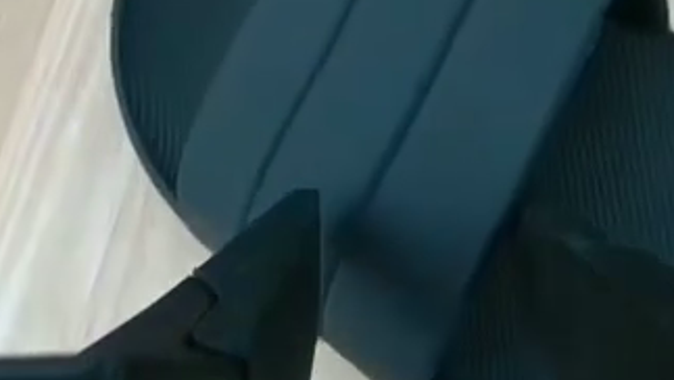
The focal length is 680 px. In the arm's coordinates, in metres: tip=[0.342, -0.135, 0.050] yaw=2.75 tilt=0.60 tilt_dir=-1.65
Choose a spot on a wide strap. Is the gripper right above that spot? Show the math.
Wide strap: at (399, 84)
Where the gripper would land: (430, 229)
Gap right in the image ≈ -0.006 m
Gap up in the image ≈ 0.027 m
Image right, in the arm's axes = (cos(yaw), sin(yaw)) = (cos(2.75), sin(2.75)) = (-0.924, 0.382)
Image up, in the arm's axes = (-sin(yaw), cos(yaw)) = (-0.382, -0.924)
Move = gap right × image right + gap up × image up = -0.006 × (-0.924, 0.382) + 0.027 × (-0.382, -0.924) = (-0.005, -0.027) m
Target = tip + move = (0.342, -0.135) + (-0.005, -0.027) = (0.337, -0.162) m
Distance to move = √((-0.005)² + (-0.027)²) = 0.027 m
Lined up (within 0.02 m)? 0.027 ≥ 0.02, so no
